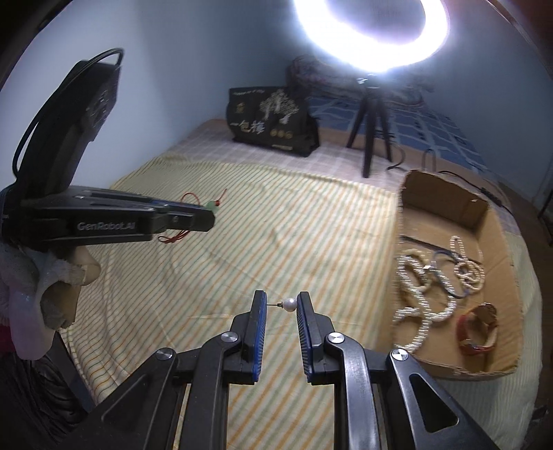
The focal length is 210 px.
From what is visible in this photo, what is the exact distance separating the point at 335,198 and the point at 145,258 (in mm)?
302

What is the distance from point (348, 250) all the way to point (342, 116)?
644mm

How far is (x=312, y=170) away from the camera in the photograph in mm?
381

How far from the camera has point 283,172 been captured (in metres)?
0.38

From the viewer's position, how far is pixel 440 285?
197 mm

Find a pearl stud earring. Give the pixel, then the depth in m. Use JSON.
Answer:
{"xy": [288, 305], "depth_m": 0.127}

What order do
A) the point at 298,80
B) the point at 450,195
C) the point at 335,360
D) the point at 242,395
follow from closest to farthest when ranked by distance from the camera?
the point at 335,360 < the point at 242,395 < the point at 450,195 < the point at 298,80

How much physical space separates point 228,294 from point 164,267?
107 millimetres

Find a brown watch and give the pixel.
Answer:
(478, 328)

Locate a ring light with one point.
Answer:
[373, 31]

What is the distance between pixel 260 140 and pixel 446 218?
41.7 centimetres

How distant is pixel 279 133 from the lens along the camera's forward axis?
41.5cm

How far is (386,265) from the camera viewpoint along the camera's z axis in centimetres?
23.1

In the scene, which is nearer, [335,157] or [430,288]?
[430,288]

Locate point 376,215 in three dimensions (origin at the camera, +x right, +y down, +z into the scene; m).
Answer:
(0.143, -0.036, 0.286)

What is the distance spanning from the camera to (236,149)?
471 mm

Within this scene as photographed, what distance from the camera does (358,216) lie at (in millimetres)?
289

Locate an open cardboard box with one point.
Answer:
(498, 249)

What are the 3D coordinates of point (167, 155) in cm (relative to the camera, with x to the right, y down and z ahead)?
(-29.0, -22.2, 47.3)

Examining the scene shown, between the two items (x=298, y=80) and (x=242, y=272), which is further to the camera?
(x=298, y=80)

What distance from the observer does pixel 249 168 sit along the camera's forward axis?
398 mm
